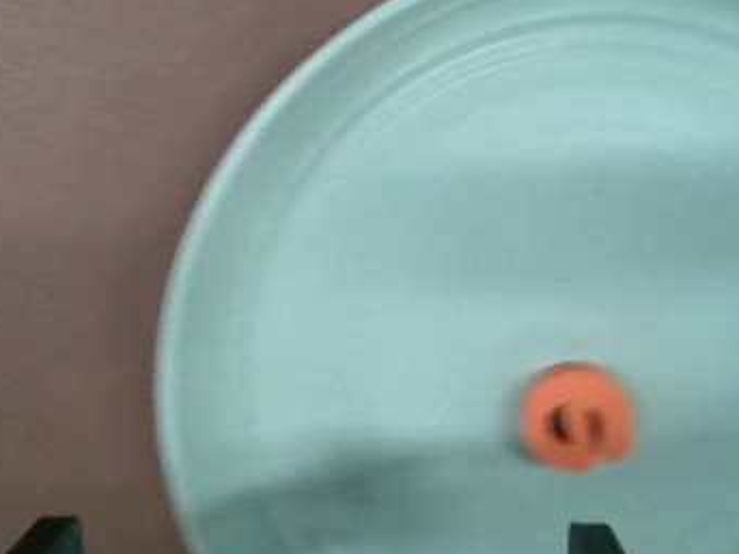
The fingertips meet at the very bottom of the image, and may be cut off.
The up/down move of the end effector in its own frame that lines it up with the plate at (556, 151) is 8 centimetres up.
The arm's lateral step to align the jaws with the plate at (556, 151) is 5 centimetres to the right.
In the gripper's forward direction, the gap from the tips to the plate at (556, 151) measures 4 centimetres.
